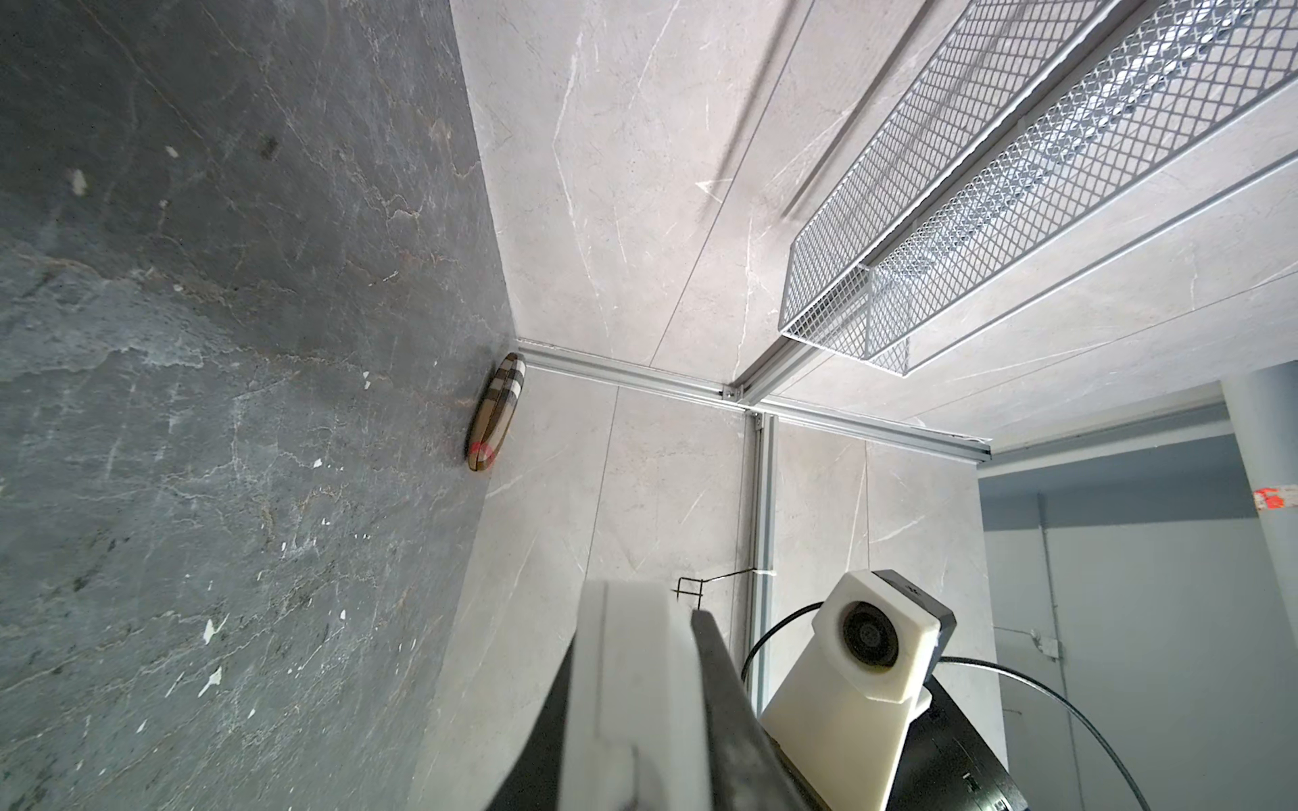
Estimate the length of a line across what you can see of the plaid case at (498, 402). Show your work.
Actual span ≈ 15.0 cm
Edge pixels: (474, 470), (517, 353)
Apparent span = √((517 - 474)² + (470 - 353)²) = 125 px
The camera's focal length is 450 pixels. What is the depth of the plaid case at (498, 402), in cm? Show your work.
Distance = focal length × actual span / apparent span = 450 × 15.0 / 125 = 54.0 cm
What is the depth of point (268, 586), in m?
0.215
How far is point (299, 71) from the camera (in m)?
0.173
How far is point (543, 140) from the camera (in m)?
0.409
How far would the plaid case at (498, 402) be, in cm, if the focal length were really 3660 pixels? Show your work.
Distance = focal length × actual span / apparent span = 3660 × 15.0 / 125 = 439.2 cm
